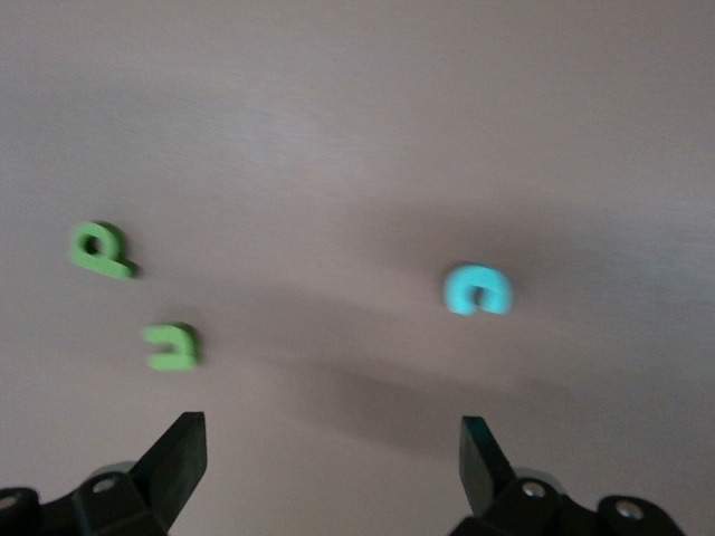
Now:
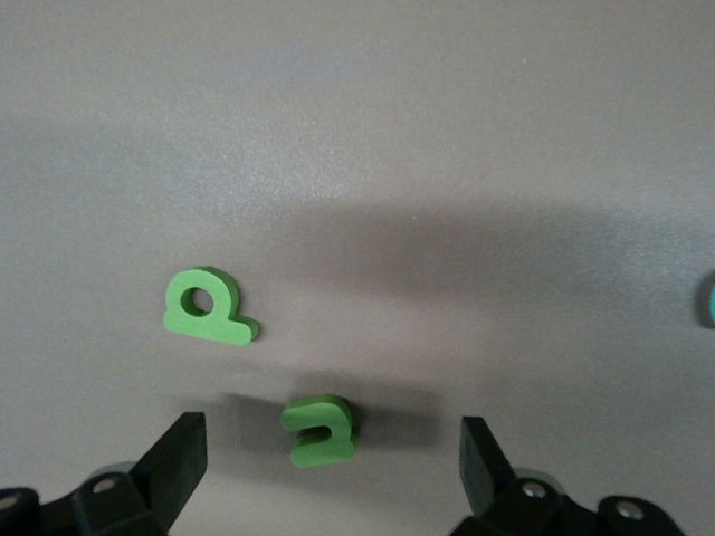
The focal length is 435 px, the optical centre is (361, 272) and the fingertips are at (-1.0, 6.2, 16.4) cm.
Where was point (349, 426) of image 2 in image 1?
[191, 345]
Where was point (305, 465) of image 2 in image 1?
[159, 368]
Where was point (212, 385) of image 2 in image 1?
[95, 304]
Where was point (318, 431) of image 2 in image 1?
[168, 346]
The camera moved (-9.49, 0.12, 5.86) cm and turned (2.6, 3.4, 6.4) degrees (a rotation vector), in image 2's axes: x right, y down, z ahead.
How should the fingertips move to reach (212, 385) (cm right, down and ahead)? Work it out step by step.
In image 1: (95, 304)
Lens distortion: small
Without the rotation = (95, 304) rotated by (-2.6, -3.4, -6.4) degrees = (63, 358)
Parallax in x = 63 − 212 = -149 px
Pixels from centre = 63 − 361 = -298 px
Depth = (focal length × move right − pixels from centre × move ahead) / parallax = (435 × (-9.49) − (-298) × 5.86) / (-149) = (-4128.15 − (-1746.28)) / (-149) = -2381.87 / (-149) = 16.0 cm
Right of the camera = (x − centre x) × depth / focal length = (212 − 361) × 16.0 / 435 = -5.5 cm
Down from the camera = (y − centre y) × depth / focal length = (385 − 272) × 16.0 / 435 = 4.2 cm
Offset = (right, down, depth) − fingertips = (-5.5, 4.2, 16.0) − (-1.0, 6.2, 16.4) = (-4.5, -2.0, -0.4) cm
Between the fingers? no
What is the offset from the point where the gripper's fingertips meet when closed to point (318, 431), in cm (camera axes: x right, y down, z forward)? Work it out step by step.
In image 1: (168, 346)
Lens distortion: small
Without the rotation = (168, 346) rotated by (-2.6, -3.4, -6.4) degrees = (145, 392)
Parallax in x = 145 − 318 = -173 px
Pixels from centre = 145 − 361 = -216 px
Depth = (focal length × move right − pixels from centre × move ahead) / parallax = (435 × (-9.49) − (-216) × 5.86) / (-173) = (-4128.15 − (-1265.76)) / (-173) = -2862.39 / (-173) = 16.5 cm
Right of the camera = (x − centre x) × depth / focal length = (318 − 361) × 16.5 / 435 = -1.6 cm
Down from the camera = (y − centre y) × depth / focal length = (431 − 272) × 16.5 / 435 = 6.0 cm
Offset = (right, down, depth) − fingertips = (-1.6, 6.0, 16.5) − (-1.0, 6.2, 16.4) = (-0.6, -0.2, 0.1) cm
Between the fingers? yes
